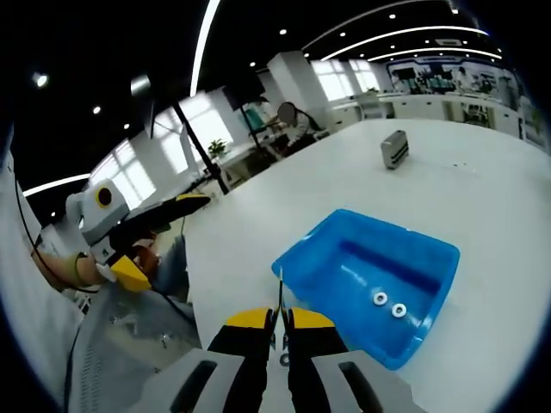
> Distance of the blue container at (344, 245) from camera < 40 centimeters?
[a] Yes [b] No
a
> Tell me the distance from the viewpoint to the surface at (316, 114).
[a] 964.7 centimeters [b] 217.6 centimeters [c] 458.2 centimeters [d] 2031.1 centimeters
b
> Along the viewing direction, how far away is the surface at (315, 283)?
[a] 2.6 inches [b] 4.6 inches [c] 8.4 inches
c
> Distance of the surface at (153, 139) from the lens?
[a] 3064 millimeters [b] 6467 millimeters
a
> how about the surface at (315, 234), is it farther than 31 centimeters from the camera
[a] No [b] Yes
a
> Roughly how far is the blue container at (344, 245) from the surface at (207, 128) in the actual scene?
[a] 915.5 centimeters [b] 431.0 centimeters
b
